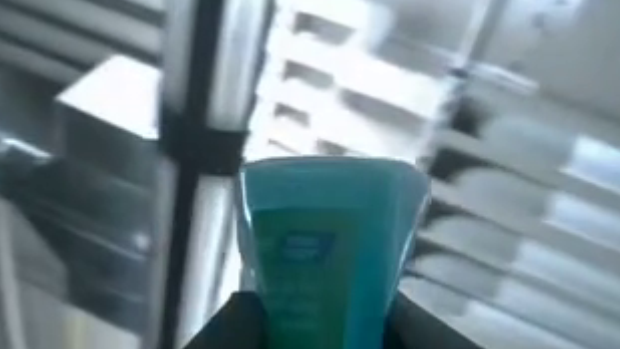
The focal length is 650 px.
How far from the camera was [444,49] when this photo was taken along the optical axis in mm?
1990

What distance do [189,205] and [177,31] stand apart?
0.444 meters

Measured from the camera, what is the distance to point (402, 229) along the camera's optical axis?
0.100 meters

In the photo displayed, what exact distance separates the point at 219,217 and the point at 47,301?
2.052m

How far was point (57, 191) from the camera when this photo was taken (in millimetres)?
2091

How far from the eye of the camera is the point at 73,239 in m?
2.193

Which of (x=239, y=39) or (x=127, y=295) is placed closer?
(x=239, y=39)

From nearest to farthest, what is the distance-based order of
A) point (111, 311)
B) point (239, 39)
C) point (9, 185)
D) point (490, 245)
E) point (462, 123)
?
point (239, 39), point (462, 123), point (490, 245), point (9, 185), point (111, 311)

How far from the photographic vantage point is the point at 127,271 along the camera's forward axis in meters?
2.198

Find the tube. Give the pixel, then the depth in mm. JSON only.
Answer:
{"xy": [320, 335], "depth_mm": 92}

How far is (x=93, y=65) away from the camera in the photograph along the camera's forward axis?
7.034 ft

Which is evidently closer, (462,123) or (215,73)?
(215,73)

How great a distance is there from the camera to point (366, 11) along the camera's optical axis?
1926 mm

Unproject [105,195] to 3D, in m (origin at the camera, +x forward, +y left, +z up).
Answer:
(2.027, 0.653, -0.067)

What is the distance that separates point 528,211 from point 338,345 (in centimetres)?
162.9

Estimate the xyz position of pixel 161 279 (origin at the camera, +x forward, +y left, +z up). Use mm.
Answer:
(1716, 401, -283)

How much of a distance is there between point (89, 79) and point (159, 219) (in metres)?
0.654

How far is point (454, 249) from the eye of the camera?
1.762 metres
